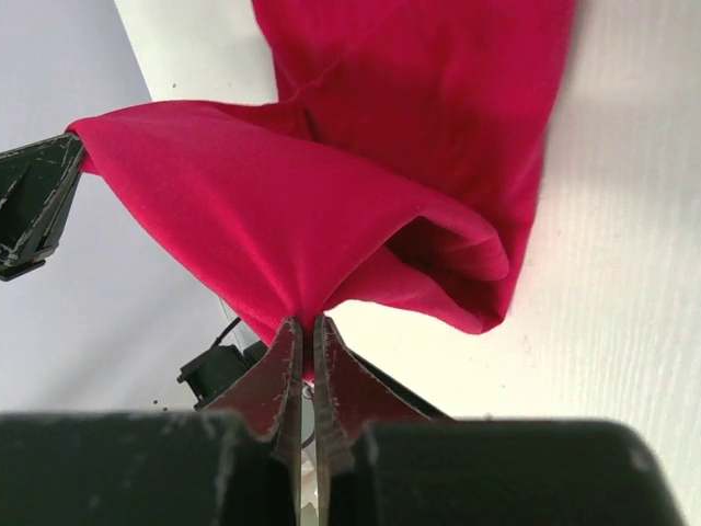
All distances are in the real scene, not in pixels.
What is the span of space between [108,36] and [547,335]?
73.6cm

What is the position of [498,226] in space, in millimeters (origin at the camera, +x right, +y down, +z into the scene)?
(75, -19, 248)

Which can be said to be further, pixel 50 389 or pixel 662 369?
pixel 50 389

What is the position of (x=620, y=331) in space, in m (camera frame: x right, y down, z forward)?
(0.127, 0.032, 0.232)

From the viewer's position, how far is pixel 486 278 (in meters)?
0.263

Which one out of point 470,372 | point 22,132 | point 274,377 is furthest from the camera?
point 22,132

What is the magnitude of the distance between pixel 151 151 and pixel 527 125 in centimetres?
17.0

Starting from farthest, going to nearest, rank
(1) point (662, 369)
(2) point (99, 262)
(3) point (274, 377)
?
(2) point (99, 262) > (1) point (662, 369) > (3) point (274, 377)

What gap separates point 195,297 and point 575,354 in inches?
29.60

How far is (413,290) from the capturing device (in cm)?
21.5

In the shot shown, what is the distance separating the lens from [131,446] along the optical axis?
30 mm

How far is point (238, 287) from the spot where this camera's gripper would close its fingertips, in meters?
0.032

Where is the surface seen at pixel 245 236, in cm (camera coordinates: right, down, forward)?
(-3.7, -1.0, 16.3)

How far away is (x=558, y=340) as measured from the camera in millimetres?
265

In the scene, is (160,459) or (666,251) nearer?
(160,459)

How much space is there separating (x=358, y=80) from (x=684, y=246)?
18.5 centimetres

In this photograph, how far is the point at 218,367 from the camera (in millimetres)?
605

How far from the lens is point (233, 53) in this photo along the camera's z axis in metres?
0.399

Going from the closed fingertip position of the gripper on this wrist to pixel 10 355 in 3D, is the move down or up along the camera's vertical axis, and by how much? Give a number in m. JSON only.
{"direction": "down", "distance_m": 0.131}

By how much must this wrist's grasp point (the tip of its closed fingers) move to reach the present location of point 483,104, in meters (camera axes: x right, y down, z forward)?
(0.075, -0.090, 0.075)

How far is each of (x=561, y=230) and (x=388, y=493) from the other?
225mm

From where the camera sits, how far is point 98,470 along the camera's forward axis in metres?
0.029

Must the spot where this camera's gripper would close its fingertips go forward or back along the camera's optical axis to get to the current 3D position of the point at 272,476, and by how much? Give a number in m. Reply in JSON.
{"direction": "back", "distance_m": 0.102}

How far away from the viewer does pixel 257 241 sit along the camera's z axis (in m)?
0.160

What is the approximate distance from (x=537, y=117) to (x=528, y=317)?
116 mm

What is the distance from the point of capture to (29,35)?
0.619m

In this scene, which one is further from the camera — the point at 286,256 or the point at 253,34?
the point at 253,34
